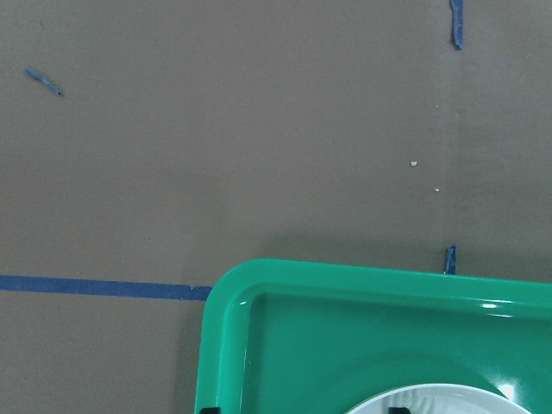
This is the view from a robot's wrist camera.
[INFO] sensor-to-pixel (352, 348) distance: 10.1 in.
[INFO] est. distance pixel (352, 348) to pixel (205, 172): 5.9 in.
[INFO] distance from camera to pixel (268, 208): 10.4 in.
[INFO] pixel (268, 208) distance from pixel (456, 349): 6.0 in.
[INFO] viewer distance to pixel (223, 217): 10.4 in.
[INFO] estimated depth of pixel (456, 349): 10.1 in.
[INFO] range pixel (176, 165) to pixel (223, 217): 1.9 in.
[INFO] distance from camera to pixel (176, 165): 10.5 in.
